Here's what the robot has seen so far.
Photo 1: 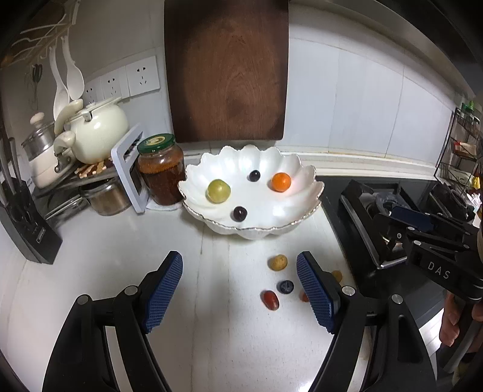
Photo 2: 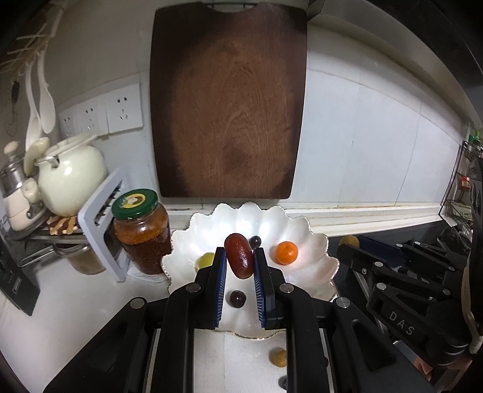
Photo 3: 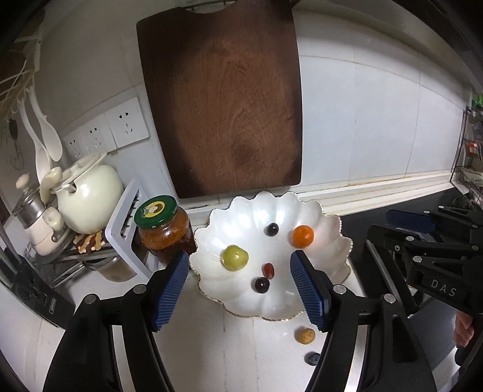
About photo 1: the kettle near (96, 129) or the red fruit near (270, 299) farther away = The kettle.
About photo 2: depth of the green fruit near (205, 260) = 29.1 cm.
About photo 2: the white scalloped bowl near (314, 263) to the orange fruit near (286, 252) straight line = 5.8 cm.
